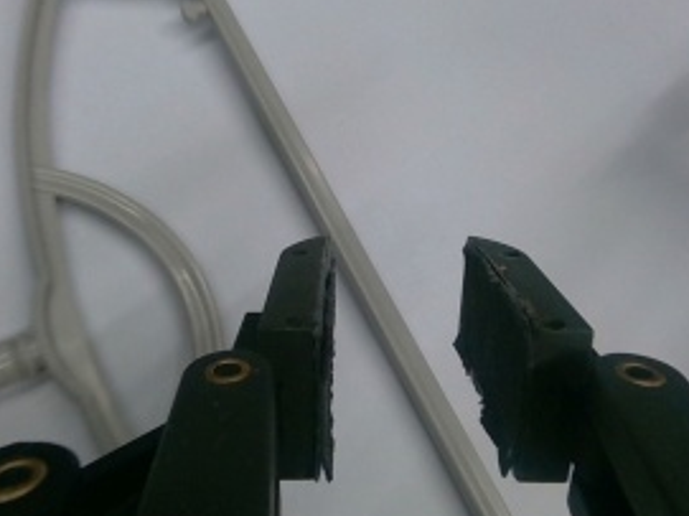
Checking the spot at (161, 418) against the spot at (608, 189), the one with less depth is the spot at (161, 418).
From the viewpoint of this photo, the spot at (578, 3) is 11.9 inches away.
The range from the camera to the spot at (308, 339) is 3.0 inches.
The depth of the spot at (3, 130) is 8.0 inches.
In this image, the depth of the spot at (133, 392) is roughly 6.8 inches.
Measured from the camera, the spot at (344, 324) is 7.7 inches away.
